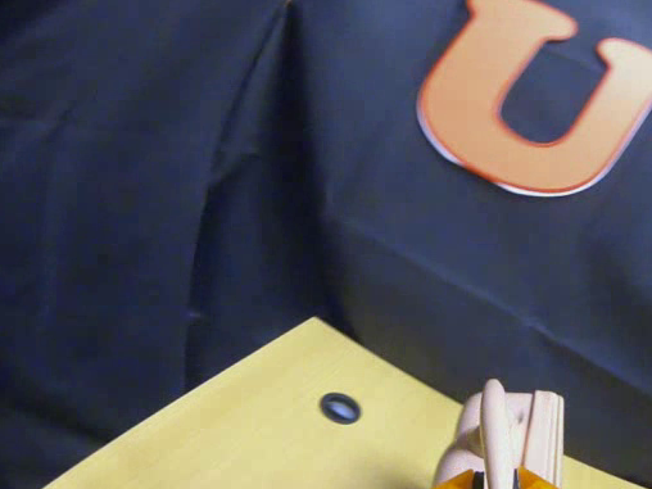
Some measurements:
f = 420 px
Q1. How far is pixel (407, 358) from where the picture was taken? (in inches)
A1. Roughly 21.3 inches

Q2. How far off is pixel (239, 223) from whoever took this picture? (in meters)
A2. Roughly 0.626 meters

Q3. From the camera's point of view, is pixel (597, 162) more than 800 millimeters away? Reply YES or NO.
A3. NO

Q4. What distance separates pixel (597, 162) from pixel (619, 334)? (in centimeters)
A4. Roughly 24.2 centimeters

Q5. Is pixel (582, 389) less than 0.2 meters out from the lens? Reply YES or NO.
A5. NO

